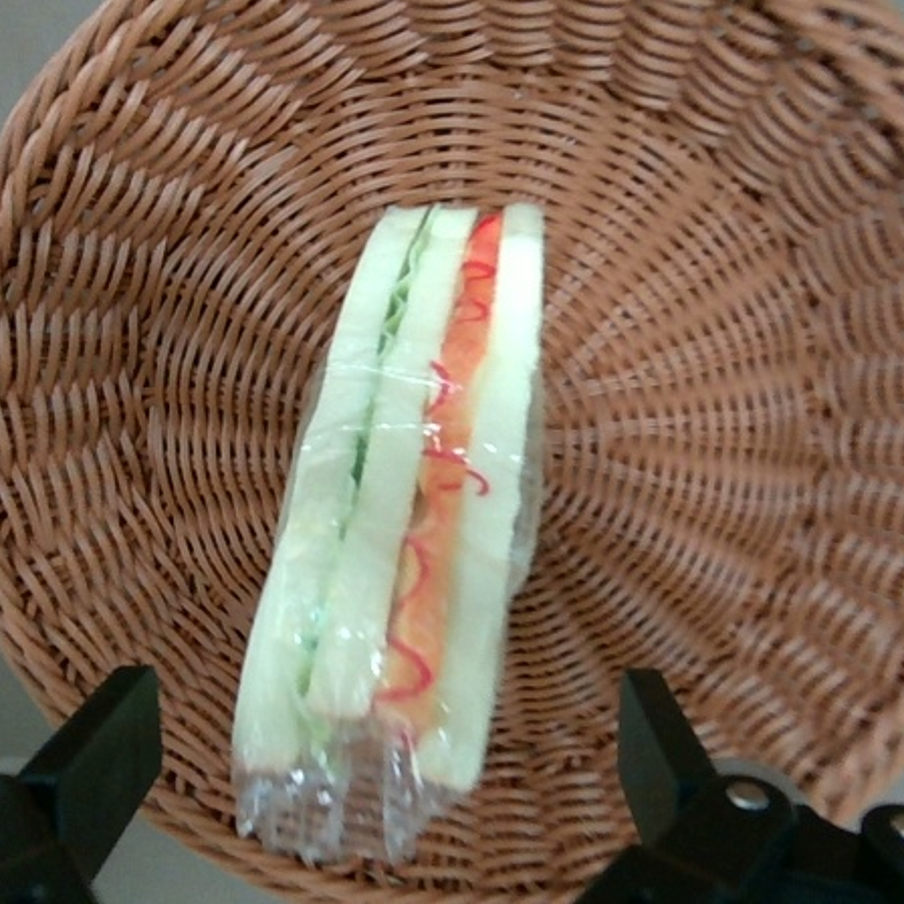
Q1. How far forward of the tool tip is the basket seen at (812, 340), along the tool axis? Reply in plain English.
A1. Looks like 8.7 cm.

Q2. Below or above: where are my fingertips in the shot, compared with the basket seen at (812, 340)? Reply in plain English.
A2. In the shot, the fingertips are below the basket seen at (812, 340).

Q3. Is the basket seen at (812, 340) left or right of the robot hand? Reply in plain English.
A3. Right, that's it.

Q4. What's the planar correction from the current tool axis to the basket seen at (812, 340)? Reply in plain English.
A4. The gripper should go 12.2 cm to the right and 6.6 cm up.

